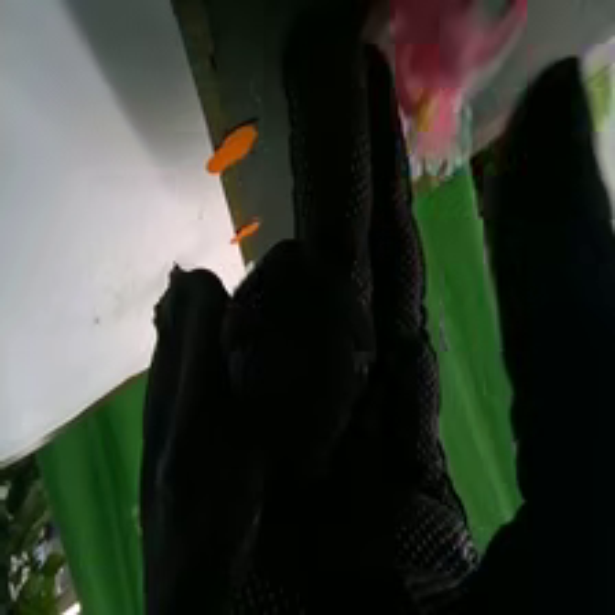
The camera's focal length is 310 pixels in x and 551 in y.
Question: distance from camera to the surface at (x=446, y=297)?
Answer: 1.42 m

Question: distance from camera to the surface at (x=440, y=328)?
Answer: 1.42 m

Question: distance from camera to the surface at (x=426, y=234)?
Answer: 1.43 m

Question: distance from camera to the surface at (x=56, y=512)?
Answer: 1.20 m

Question: distance from camera to the surface at (x=94, y=437)?
Answer: 1.25 m

